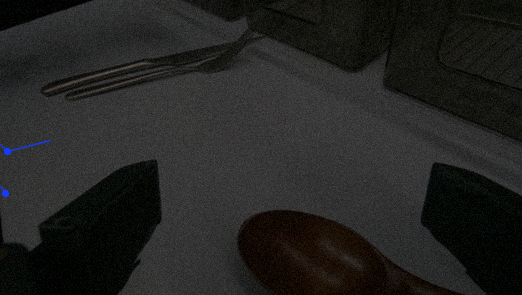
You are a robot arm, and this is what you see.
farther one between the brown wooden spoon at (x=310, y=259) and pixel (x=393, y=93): pixel (x=393, y=93)
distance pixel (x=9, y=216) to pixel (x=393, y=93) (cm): 27.5
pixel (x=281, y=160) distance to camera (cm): 17.4
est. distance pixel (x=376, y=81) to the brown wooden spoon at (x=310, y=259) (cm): 15.4
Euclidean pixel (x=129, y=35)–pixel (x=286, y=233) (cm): 34.1
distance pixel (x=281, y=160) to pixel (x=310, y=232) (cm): 6.1
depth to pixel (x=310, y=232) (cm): 12.1
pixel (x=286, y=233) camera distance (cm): 12.1
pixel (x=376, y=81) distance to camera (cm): 21.1
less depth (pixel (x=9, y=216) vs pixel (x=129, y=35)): pixel (x=9, y=216)
